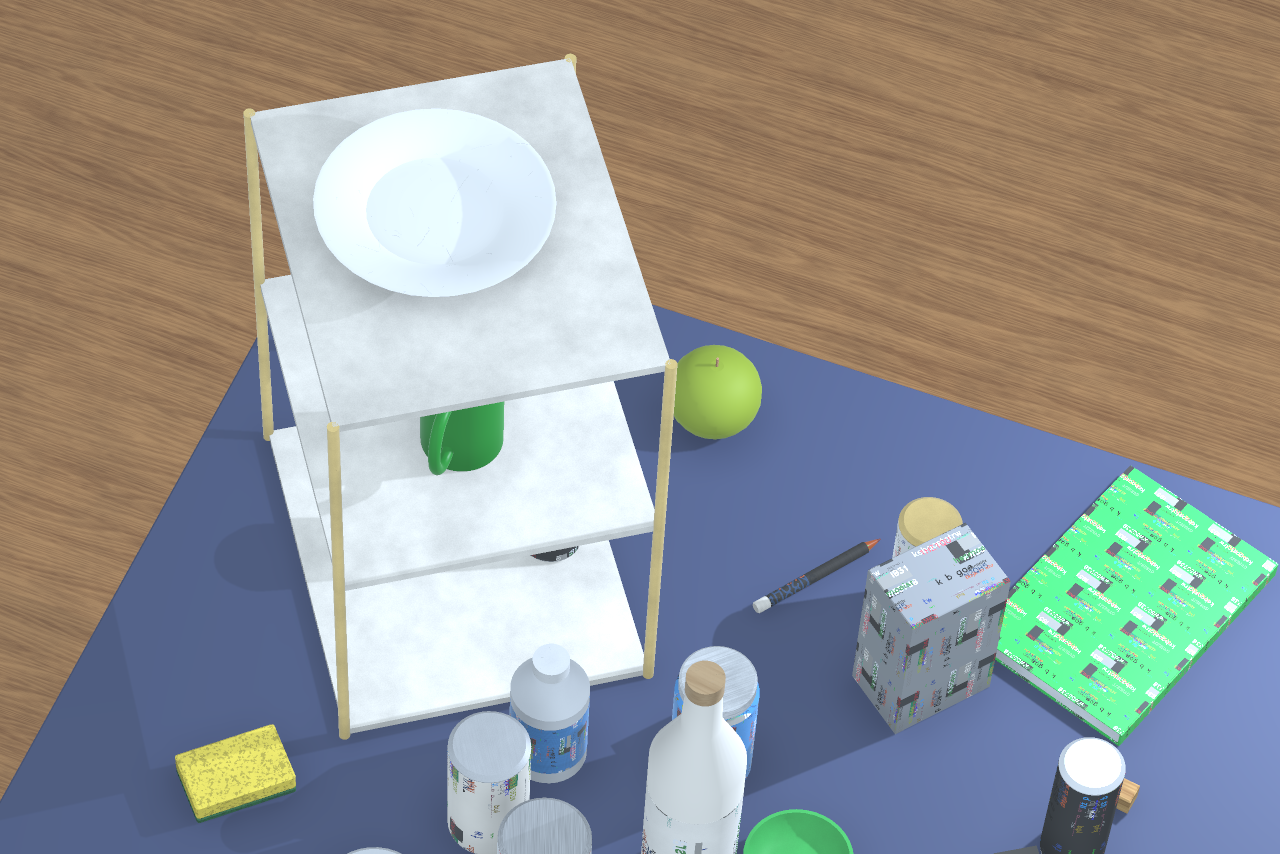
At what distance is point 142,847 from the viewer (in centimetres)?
328.0

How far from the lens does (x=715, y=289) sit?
4575 millimetres

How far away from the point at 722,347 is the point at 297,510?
392mm

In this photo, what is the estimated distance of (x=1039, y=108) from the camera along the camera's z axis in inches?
187.09

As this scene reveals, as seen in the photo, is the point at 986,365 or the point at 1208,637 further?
the point at 986,365

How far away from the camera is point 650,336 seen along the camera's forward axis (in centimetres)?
306.3

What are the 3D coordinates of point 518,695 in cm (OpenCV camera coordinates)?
(-9.7, 21.5, 326.0)

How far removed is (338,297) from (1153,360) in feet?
5.486

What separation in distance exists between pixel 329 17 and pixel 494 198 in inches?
67.30

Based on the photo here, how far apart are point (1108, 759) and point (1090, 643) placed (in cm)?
21.9

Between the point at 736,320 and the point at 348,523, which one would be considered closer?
the point at 348,523

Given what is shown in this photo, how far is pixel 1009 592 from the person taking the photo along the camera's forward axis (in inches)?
135.36

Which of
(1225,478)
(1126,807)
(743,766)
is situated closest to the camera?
(743,766)

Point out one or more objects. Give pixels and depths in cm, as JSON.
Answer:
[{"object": "plate", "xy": [434, 202], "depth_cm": 312.6}]

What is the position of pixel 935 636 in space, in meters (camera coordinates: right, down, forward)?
(0.238, 0.169, 3.274)

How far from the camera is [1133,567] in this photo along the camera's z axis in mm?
3458

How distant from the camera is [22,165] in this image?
15.230ft

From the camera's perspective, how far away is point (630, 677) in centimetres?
339.3
